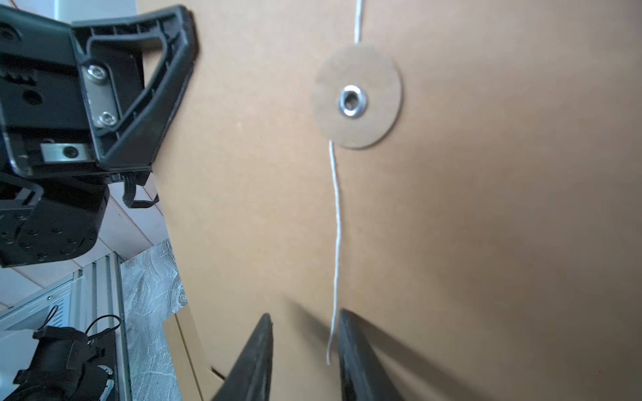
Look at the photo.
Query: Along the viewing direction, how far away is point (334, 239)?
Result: 84 millimeters
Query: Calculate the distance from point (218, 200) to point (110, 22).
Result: 87 millimeters
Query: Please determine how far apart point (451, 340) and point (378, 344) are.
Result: 27 millimeters
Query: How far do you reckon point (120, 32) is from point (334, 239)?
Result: 128 millimeters
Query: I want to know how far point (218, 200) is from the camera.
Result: 115 millimeters
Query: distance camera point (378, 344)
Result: 88 millimeters
